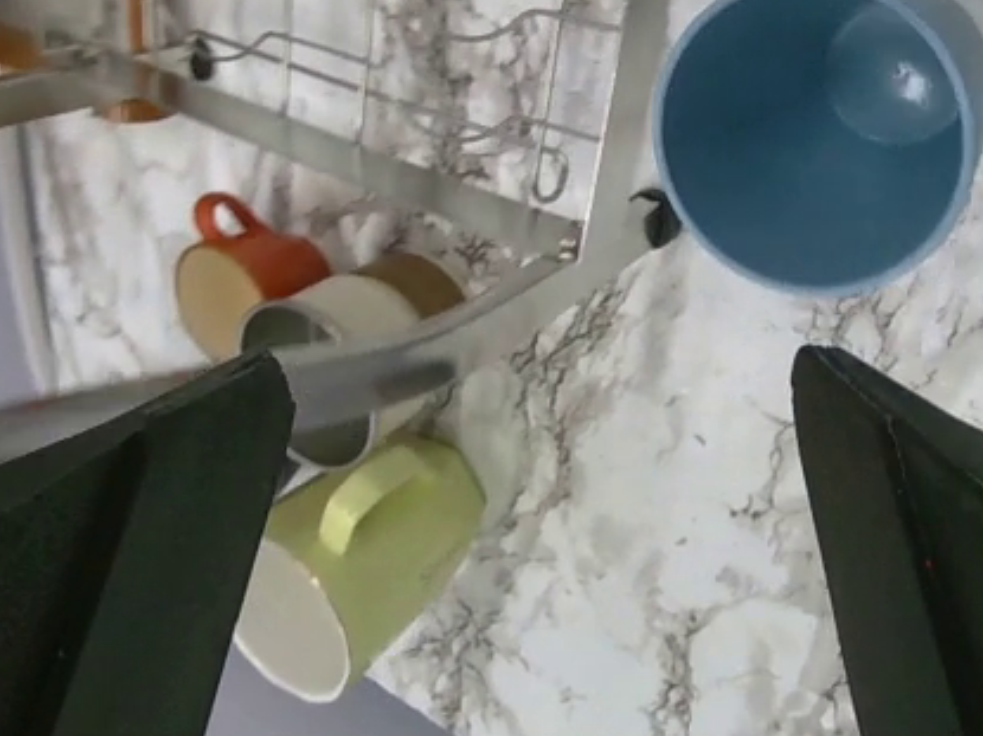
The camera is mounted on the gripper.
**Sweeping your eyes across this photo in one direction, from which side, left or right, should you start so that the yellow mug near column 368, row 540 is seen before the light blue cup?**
Left

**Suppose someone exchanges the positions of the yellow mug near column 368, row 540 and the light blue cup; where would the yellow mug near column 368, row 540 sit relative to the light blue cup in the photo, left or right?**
Right

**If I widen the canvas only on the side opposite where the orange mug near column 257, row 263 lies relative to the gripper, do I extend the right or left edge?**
Right

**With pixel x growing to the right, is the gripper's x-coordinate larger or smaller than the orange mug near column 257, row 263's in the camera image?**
Larger

